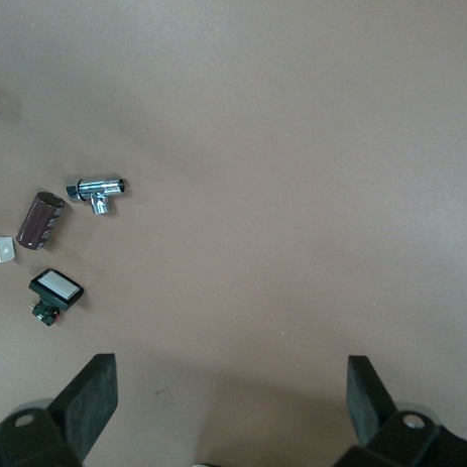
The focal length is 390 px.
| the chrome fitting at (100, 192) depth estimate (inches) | 16.5 |
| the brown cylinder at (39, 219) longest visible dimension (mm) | 67 |
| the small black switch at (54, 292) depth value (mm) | 440 |
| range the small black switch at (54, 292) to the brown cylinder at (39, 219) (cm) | 8.4 |
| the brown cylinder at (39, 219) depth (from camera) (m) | 0.427 |
